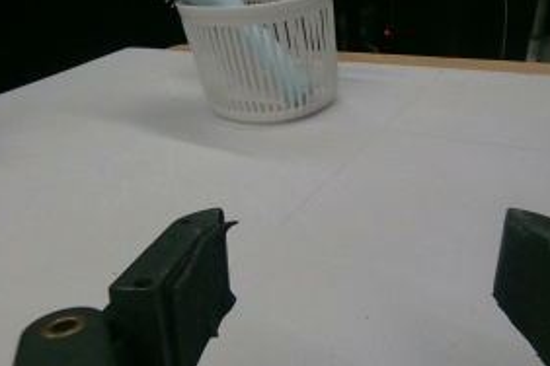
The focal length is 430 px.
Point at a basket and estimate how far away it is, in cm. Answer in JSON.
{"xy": [264, 53], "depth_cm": 31.6}
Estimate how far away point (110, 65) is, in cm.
57.8
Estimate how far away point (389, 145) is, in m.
0.307
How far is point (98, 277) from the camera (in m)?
0.223
